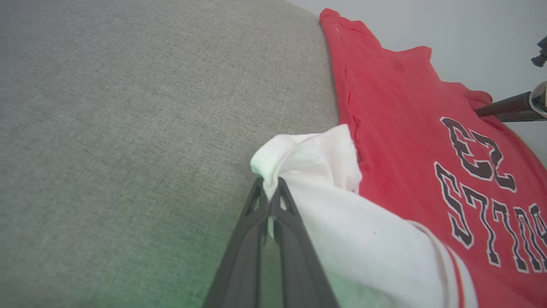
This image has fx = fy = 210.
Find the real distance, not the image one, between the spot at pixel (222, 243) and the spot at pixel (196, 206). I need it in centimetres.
2.5 centimetres

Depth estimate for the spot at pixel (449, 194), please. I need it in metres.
0.161 metres

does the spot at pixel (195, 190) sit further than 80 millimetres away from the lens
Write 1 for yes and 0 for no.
1

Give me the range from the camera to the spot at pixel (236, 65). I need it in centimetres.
18.3 centimetres

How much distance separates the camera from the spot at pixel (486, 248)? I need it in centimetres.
14.7 centimetres

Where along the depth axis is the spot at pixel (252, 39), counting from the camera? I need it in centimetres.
21.1 centimetres

